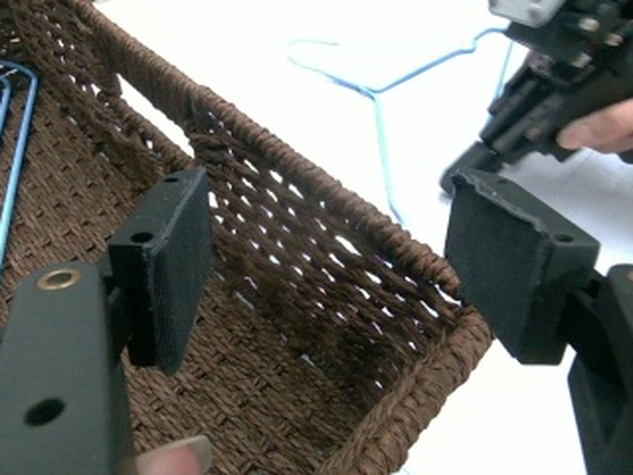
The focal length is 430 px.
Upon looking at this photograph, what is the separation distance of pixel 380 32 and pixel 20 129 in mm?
352

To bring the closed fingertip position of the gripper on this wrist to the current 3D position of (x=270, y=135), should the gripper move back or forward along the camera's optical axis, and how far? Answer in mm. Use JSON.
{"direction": "forward", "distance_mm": 59}

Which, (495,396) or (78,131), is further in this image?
(78,131)

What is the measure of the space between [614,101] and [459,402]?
19.5 centimetres

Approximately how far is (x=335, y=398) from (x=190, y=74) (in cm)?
30.0

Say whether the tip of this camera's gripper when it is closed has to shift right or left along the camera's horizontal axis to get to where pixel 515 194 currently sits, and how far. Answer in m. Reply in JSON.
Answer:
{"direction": "right", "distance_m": 0.042}

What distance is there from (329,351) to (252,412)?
0.05 metres

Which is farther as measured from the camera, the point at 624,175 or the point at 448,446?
the point at 624,175

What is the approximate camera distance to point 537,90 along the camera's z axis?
0.29 metres

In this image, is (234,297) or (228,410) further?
(234,297)

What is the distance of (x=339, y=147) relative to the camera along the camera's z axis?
1.119 ft

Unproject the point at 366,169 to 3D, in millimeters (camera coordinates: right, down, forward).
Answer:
(38, -52, 330)

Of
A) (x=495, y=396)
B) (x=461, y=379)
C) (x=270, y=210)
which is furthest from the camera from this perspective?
(x=495, y=396)

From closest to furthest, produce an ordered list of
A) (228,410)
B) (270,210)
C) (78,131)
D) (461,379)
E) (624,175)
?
(461,379) < (270,210) < (228,410) < (78,131) < (624,175)

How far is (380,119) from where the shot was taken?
0.37 m

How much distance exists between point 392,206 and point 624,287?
0.24 metres

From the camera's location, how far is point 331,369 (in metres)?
0.22

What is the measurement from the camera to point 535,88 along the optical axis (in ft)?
0.95

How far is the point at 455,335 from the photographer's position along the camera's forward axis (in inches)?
4.70

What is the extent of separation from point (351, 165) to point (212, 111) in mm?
166

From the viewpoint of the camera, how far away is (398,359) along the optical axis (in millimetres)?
166

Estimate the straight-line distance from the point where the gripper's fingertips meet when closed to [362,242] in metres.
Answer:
0.05

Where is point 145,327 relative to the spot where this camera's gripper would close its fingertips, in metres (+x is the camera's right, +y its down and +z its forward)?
(-0.034, 0.022, -0.028)

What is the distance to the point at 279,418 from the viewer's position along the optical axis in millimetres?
210

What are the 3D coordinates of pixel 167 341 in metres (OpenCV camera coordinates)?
(-0.029, 0.020, 0.083)

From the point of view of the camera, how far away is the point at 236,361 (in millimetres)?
223

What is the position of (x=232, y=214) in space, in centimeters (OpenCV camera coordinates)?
(-4.1, -1.1, 20.9)
